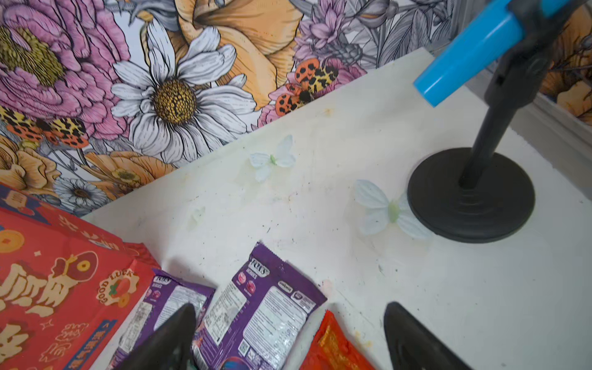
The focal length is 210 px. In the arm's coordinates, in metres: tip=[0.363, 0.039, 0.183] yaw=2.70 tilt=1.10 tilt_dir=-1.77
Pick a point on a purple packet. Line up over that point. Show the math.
Purple packet: at (253, 321)
Spot straight below the gripper: (354, 329)
Offset right in the picture ≈ -0.113 m
Offset up in the picture ≈ 0.009 m
Picture right, in the arm's axes = (cos(yaw), sin(yaw)) = (cos(2.70), sin(2.70)) = (-0.904, 0.427)
Picture up, in the arm's axes = (-sin(yaw), cos(yaw)) = (-0.427, -0.904)
Move = offset right * picture right + offset up * picture up = -0.113 * (-0.904, 0.427) + 0.009 * (-0.427, -0.904) = (0.098, -0.056) m
Goal = tip + move = (0.363, 0.039) + (0.098, -0.056) = (0.461, -0.017) m
Distance to move = sqrt(0.098^2 + (-0.056)^2) = 0.113 m
Lined up before moving (within 0.02 m)? 0.113 >= 0.02, so no
